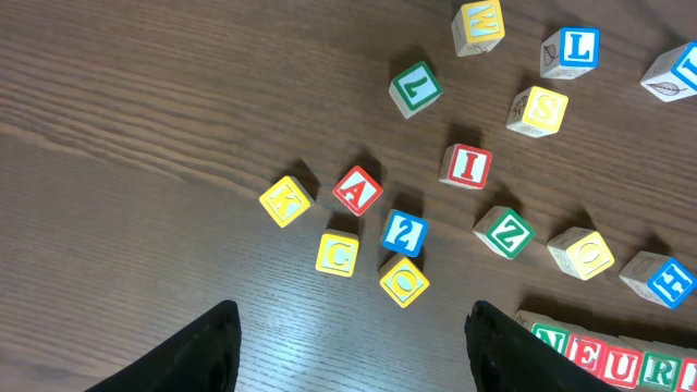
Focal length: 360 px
To stop the green-faced cube at (415, 86) from being pushed sideways into the yellow block at (286, 201), which side of the green-faced cube at (415, 86) should a stopper go on, right or left, as the camera sees it?
Answer:
left
Sliding a ruler held flat across the picture from its bottom edge upward, which of the green-faced cube at (415, 86) or the blue-framed block at (407, 246) does the ruler reach first?
Answer:
the blue-framed block
Reading the picture as a north-up map, is the yellow block at (286, 201) further north than the green-faced cube at (415, 86)?
Answer:
no
If the image is cropped to the columns between its left edge and the blue-framed block at (407, 246)'s center, is the yellow block at (286, 201)'s center inside the crop?
Answer:
yes
